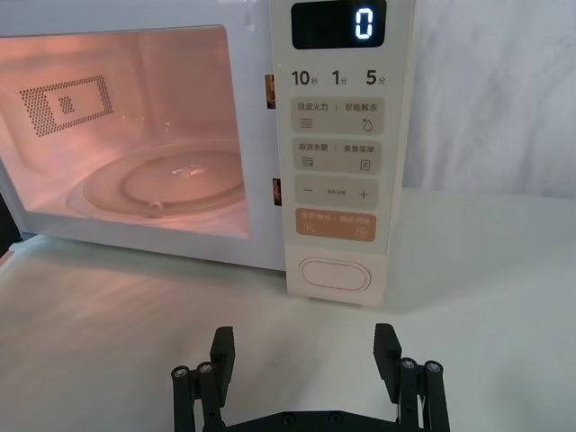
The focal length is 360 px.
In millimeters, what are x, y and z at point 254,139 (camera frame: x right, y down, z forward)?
(-23, -55, 245)

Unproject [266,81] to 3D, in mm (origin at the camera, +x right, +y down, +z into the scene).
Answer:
(-13, -87, 224)

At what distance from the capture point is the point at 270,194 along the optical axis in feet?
0.868

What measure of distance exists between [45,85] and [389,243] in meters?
0.421

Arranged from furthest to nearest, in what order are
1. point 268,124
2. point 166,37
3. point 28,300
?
point 166,37, point 28,300, point 268,124

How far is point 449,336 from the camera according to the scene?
0.275 meters

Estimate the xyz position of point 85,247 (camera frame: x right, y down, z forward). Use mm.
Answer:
(-233, 34, 407)

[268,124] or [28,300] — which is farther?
[28,300]

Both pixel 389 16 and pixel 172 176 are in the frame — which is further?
pixel 172 176

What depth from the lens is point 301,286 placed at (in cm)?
29.7

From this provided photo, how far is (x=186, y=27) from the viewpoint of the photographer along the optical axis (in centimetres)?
22.0

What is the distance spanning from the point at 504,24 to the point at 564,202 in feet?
0.794

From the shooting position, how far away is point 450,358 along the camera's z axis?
0.846 ft

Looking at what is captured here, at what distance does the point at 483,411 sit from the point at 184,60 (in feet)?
1.859

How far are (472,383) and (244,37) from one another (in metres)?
0.271

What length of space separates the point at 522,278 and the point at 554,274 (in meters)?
0.033

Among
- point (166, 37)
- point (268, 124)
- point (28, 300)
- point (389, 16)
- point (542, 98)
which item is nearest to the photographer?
point (389, 16)

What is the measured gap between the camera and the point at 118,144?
0.535 meters

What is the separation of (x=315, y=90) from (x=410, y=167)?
400 millimetres

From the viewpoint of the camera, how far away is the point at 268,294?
32.5cm

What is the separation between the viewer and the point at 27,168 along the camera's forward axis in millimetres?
391

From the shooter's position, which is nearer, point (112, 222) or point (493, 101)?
point (112, 222)

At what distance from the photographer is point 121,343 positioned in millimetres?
284
